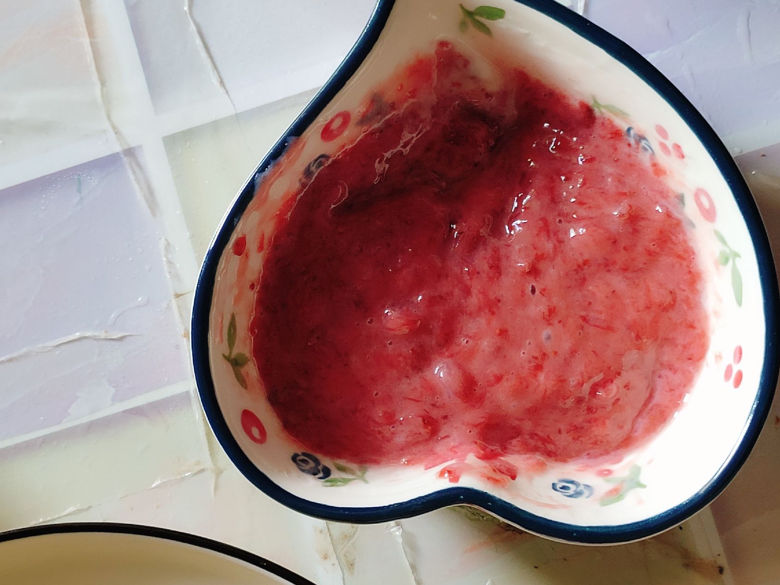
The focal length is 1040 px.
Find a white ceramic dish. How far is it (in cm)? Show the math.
Pixel: (650, 133)
Edges: (306, 111), (743, 460)
Size in the image = sqrt((743 - 306)^2 + (460 - 111)^2) = 559 px
Real size: about 12.3 cm
Depth = focal length * real size / size in the image = 1040 * 12.3 / 559 = 22.9 cm
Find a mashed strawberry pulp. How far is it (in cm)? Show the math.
Pixel: (478, 284)
Edges: (257, 310), (693, 257)
Size in the image = sqrt((693 - 257)^2 + (310 - 257)^2) = 439 px
Real size: about 10.8 cm
Depth = focal length * real size / size in the image = 1040 * 10.8 / 439 = 25.6 cm
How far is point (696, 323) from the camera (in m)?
0.244
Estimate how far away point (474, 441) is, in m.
0.250
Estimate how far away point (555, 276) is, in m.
0.259
